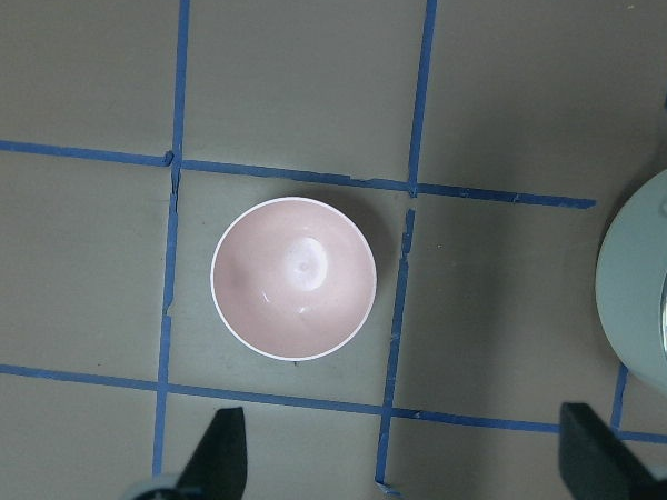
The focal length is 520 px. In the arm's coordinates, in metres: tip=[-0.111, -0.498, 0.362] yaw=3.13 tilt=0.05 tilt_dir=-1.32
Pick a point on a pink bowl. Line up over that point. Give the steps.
Pink bowl: at (292, 272)
Going straight down, the gripper lands at: (378, 267)
Error right in the picture ≈ -0.087 m
Error up in the picture ≈ -0.002 m
Picture right, in the arm's axes = (cos(yaw), sin(yaw)) = (cos(3.13), sin(3.13)) = (-1.000, 0.012)
Picture up, in the arm's axes = (-sin(yaw), cos(yaw)) = (-0.012, -1.000)
Move = error right × picture right + error up × picture up = -0.087 × (-1.000, 0.012) + (-0.002) × (-0.012, -1.000) = (0.087, 0.001) m
New position = tip + move = (-0.111, -0.498) + (0.087, 0.001) = (-0.024, -0.497) m
Distance to move = √(0.087² + 0.001²) = 0.087 m
Lined up already (within 0.02 m)? 0.087 ≥ 0.02, so no
